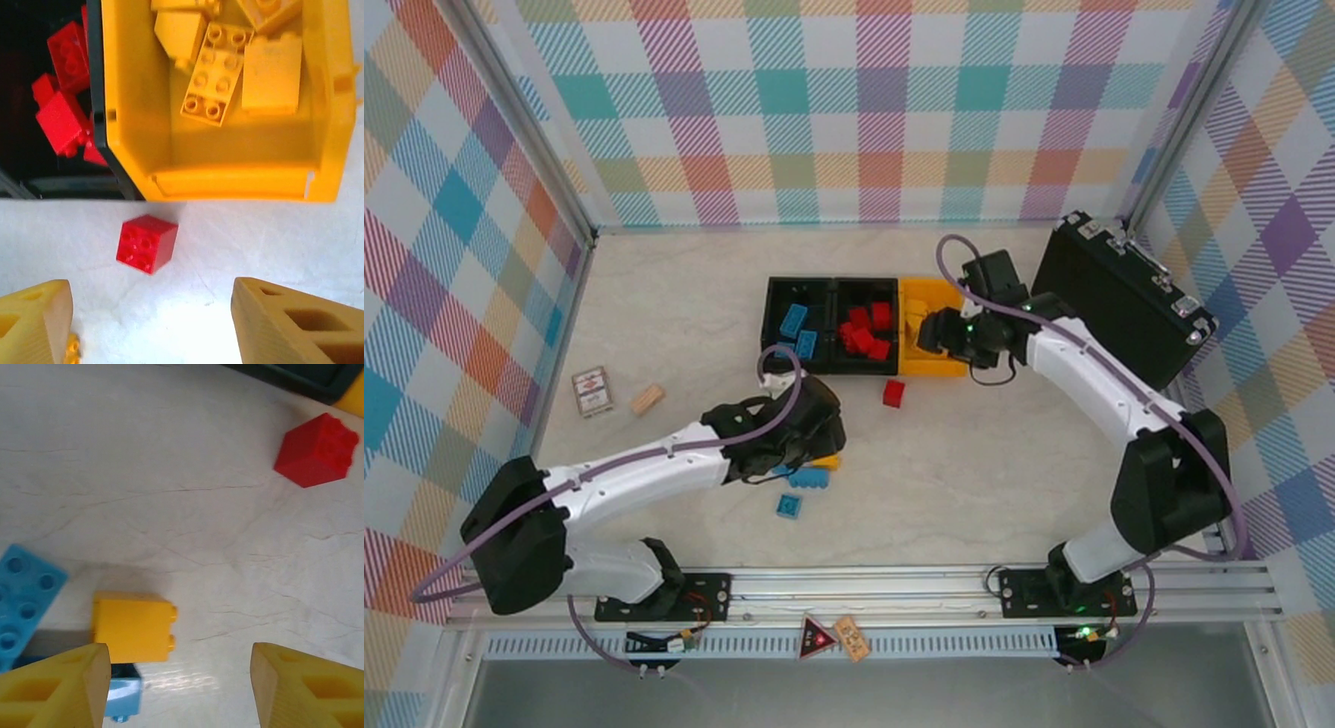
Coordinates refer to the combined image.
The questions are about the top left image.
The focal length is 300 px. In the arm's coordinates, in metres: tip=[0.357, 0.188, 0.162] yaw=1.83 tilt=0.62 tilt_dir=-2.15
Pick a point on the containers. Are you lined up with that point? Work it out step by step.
Containers: pixel (233, 182)
Spot straight below the gripper: (233, 226)
Gap right in the image ≈ 0.007 m
Gap up in the image ≈ 0.033 m
Image right, in the arm's axes = (cos(yaw), sin(yaw)) = (cos(1.83), sin(1.83)) = (-0.256, 0.967)
Image up, in the arm's axes = (-sin(yaw), cos(yaw)) = (-0.967, -0.256)
Move = gap right × image right + gap up × image up = 0.007 × (-0.256, 0.967) + 0.033 × (-0.967, -0.256) = (-0.034, -0.002) m
Target = tip + move = (0.357, 0.188) + (-0.034, -0.002) = (0.323, 0.186) m
Distance to move = √((-0.034)² + (-0.002)²) = 0.034 m
Lined up (within 0.02 m)? 0.034 ≥ 0.02, so no
